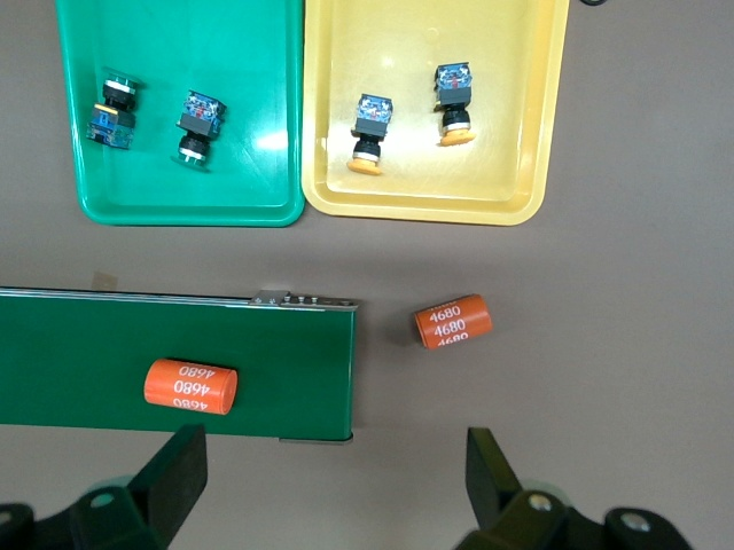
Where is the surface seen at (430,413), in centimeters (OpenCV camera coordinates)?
(7.7, 17.2, 56.1)

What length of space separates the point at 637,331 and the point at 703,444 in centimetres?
18.2

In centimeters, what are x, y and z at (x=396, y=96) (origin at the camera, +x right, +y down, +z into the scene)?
(2.9, -19.9, 48.9)

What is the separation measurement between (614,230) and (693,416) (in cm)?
26.6

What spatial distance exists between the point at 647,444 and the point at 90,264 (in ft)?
2.40

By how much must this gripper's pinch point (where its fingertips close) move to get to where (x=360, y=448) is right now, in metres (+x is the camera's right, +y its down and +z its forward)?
(-0.001, 0.162, 0.407)

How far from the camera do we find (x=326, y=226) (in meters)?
0.52

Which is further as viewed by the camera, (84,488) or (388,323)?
(84,488)

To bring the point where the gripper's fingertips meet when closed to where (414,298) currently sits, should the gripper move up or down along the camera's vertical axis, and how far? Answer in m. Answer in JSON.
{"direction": "up", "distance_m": 0.034}

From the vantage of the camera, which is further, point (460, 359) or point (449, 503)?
point (449, 503)

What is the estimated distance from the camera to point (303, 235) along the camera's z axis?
51.9 cm

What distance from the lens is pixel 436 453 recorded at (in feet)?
1.87

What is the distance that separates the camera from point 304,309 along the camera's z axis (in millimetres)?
466

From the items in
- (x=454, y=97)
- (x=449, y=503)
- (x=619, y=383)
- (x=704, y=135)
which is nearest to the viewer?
(x=454, y=97)

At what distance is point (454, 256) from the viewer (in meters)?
0.52

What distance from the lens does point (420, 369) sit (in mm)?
550

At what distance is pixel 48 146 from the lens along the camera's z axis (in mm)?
502

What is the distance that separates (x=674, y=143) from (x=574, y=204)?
128 mm

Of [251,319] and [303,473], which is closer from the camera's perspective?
[251,319]

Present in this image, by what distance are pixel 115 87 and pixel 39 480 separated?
1.691ft

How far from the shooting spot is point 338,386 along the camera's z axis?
0.48m

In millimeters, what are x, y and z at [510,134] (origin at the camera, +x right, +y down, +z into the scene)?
(157, -159, 494)

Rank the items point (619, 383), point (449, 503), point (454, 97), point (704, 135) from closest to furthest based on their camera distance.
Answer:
point (454, 97) → point (704, 135) → point (619, 383) → point (449, 503)

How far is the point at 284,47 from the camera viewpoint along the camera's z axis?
47.9cm

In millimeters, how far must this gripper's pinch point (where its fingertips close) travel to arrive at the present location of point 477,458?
54

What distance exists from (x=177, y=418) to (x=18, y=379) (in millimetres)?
177

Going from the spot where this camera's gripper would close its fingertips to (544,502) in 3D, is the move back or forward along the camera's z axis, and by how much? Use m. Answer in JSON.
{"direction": "back", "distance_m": 0.061}
